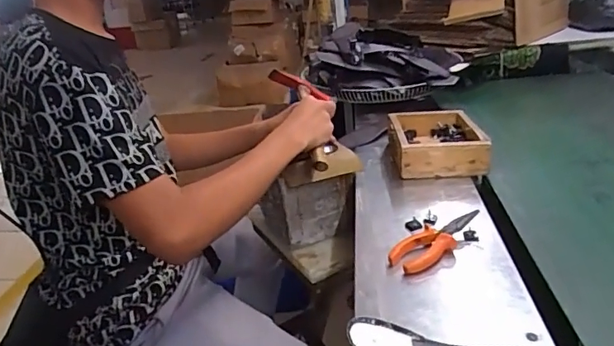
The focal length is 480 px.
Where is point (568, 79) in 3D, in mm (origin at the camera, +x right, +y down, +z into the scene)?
(829, -297, 1521)

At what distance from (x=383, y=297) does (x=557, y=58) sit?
133.1 cm

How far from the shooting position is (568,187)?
2.585 ft

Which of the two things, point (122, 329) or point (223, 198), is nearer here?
point (223, 198)

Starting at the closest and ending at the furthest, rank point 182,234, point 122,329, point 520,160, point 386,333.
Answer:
point 386,333 < point 182,234 < point 122,329 < point 520,160

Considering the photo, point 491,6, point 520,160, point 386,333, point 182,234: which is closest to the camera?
point 386,333

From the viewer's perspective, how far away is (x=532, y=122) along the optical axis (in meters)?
1.078

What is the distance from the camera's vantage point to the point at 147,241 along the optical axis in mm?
609

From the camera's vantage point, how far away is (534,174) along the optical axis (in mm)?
832

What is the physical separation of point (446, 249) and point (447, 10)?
1.227 metres

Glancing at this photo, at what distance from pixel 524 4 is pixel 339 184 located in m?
1.163

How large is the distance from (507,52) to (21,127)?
54.83 inches

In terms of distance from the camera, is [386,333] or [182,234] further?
[182,234]

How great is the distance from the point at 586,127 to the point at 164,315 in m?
0.924

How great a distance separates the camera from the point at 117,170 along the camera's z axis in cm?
58.9

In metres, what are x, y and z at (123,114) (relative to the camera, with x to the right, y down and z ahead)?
(-0.239, -0.076, 0.605)

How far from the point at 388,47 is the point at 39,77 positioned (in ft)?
2.793

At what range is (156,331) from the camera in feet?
2.327

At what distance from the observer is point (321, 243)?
90.9cm

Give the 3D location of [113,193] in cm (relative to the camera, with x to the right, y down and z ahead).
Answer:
(-24.1, 2.5, 58.8)

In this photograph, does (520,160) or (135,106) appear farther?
(520,160)

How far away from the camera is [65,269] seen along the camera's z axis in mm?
709

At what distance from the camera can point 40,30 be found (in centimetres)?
59.7
